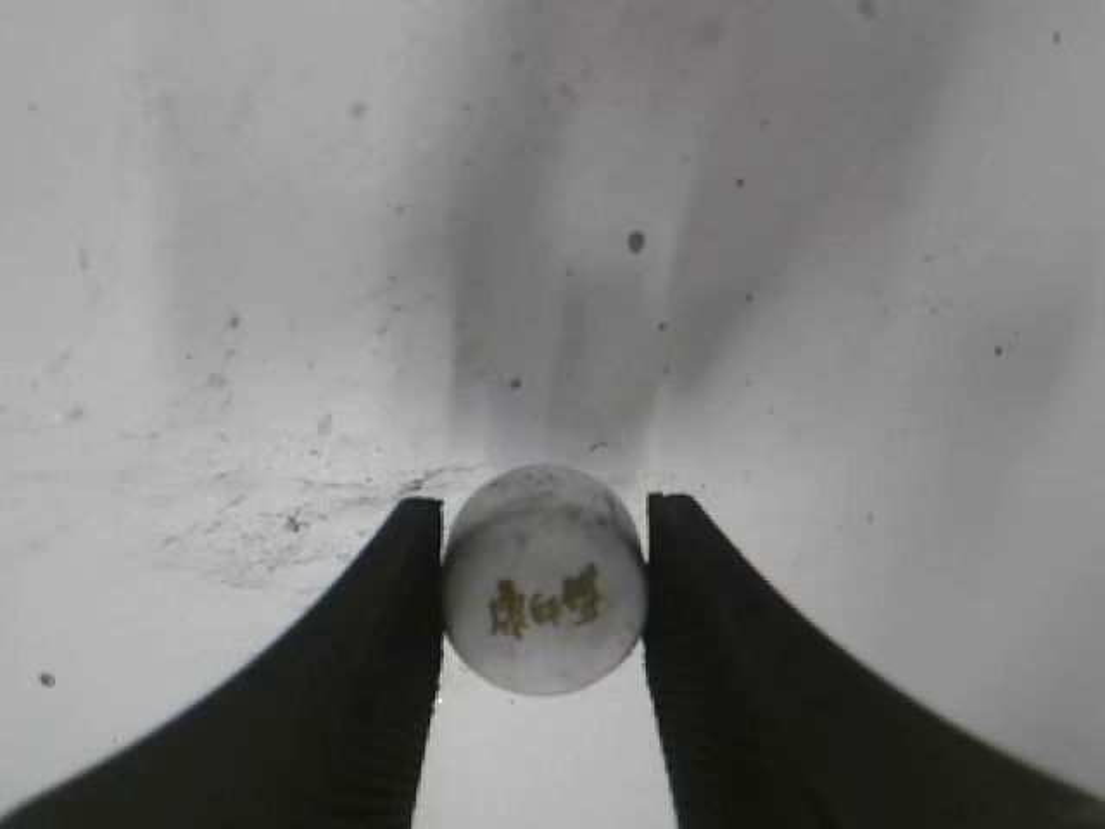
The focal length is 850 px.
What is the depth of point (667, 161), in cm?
12.4
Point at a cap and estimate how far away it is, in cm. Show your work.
Location: (544, 579)
Edges: (545, 465), (545, 695)
Size in pixels = 695 - 465 = 230 px
True size ≈ 3.1 cm
Distance from the camera = focal length × true size / size in pixels = 850 × 3.1 / 230 = 11.5 cm
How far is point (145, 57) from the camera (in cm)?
12.0
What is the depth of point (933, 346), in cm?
13.4
